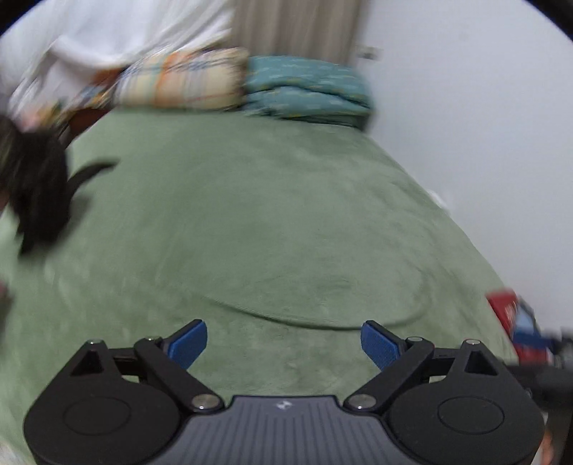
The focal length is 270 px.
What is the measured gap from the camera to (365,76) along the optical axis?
1309 millimetres

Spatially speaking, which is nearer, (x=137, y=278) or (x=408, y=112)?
(x=137, y=278)

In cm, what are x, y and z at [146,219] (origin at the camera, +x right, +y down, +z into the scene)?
(-28.7, -8.6, 50.0)

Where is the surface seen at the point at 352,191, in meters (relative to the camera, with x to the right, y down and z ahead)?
(0.203, -0.207, 0.764)

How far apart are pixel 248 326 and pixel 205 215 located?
0.909 feet

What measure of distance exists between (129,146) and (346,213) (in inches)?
29.54

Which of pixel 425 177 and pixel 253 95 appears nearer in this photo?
pixel 425 177

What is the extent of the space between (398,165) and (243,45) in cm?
122.7

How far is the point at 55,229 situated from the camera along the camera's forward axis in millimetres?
415

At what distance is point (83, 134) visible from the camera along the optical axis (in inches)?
31.60

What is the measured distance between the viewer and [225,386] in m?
0.306

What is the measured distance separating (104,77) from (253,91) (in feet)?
3.946

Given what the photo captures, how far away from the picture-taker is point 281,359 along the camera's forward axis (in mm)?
350

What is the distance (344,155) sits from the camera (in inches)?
39.53

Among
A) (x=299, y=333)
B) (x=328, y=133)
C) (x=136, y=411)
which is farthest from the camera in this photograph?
(x=328, y=133)

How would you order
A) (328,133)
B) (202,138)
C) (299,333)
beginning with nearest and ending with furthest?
(299,333) → (202,138) → (328,133)

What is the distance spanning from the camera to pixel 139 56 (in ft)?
3.678

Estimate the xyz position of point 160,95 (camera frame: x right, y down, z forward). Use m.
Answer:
(-0.613, -0.822, 1.033)

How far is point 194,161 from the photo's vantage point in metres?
0.723

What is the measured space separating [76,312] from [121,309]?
83mm

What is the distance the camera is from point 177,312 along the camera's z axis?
36.9 centimetres

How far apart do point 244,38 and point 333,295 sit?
5.562 feet

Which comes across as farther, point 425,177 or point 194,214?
point 425,177
